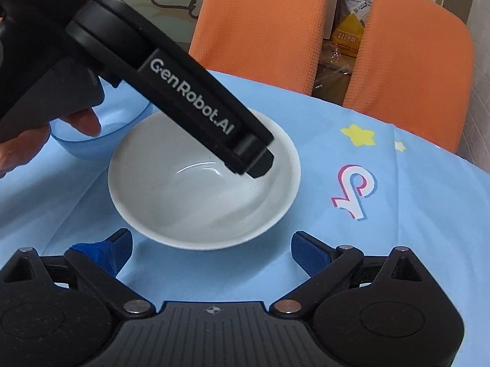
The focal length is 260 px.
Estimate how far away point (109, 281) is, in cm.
6.6
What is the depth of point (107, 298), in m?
0.058
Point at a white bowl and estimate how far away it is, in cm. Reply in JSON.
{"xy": [171, 190], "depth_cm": 20.3}
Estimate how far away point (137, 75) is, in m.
0.075
